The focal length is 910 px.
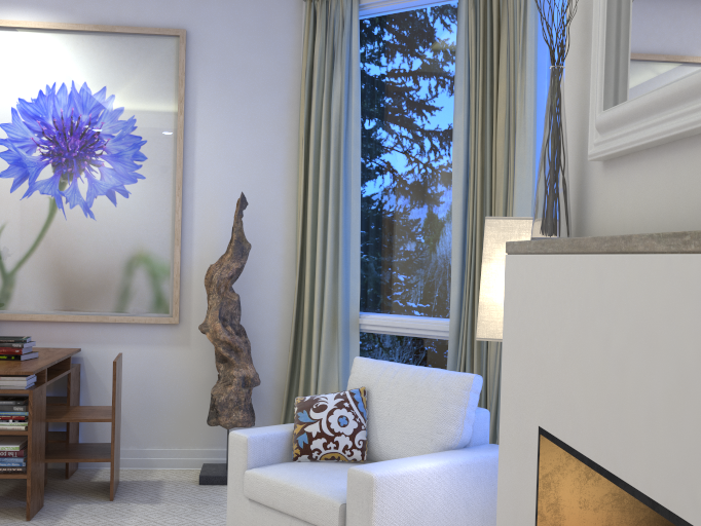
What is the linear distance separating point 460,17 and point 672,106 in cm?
277

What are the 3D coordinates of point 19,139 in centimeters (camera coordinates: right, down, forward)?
(-162, -61, 449)

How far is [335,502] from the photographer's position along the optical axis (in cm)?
279

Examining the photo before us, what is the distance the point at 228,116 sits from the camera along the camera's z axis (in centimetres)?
458

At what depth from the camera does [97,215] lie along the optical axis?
4.52m

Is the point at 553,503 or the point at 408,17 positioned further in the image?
the point at 408,17

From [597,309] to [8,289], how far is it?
146 inches

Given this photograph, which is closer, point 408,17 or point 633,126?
point 633,126

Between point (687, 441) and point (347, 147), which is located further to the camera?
point (347, 147)

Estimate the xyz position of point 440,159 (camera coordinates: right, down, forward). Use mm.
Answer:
(412, -473, 4172)

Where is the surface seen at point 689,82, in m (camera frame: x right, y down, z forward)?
(0.47, -0.25, 1.26)

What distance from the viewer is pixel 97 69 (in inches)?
178

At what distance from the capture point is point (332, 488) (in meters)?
2.88

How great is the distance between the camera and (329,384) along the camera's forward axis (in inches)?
173

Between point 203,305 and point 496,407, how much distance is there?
5.38ft

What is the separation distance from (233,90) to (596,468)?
3.53m

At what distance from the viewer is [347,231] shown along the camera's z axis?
4349 mm

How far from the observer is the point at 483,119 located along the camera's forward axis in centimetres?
391

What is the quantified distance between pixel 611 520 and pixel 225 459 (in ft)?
10.2

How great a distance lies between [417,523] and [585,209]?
1373 mm

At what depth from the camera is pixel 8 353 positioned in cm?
396

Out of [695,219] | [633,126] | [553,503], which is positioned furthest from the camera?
[553,503]

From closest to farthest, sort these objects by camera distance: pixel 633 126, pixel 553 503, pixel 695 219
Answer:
pixel 695 219
pixel 633 126
pixel 553 503
